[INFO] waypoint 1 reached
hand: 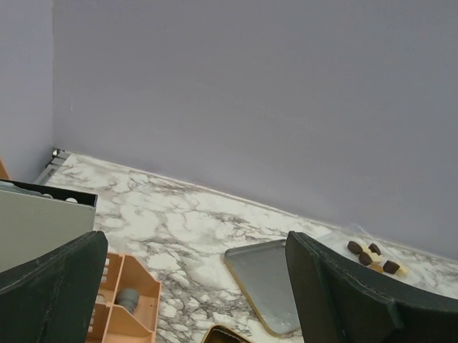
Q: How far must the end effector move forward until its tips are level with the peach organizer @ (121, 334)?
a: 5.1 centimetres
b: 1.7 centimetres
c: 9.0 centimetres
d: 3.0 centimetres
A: a
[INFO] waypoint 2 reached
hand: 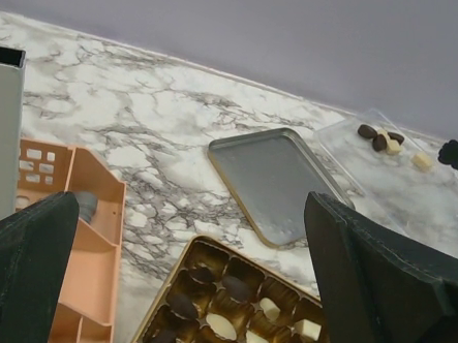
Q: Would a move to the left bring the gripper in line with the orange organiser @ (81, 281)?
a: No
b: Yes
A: b
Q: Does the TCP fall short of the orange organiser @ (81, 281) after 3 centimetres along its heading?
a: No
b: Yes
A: b
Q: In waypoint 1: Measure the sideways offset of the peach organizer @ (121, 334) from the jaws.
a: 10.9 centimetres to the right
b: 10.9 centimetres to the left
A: b
